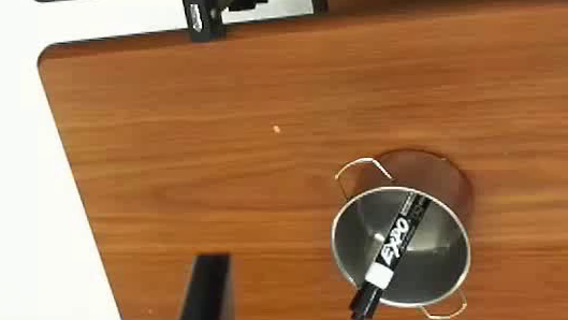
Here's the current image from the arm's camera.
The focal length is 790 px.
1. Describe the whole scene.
A small metal pot with two wire handles sits on a wood-grain surface, with an Expo marker resting across its opening. A blurry dark shape shows at the bottom edge, and a black object is partly visible at the top. The area along the left side is bright white.
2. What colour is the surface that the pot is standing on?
Reddish brown
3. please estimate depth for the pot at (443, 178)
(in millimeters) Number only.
552
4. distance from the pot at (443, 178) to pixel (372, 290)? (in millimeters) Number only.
94
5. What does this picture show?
It shows a marker resting in a small two-handled metal pot on a wooden-looking tabletop, seen from above.
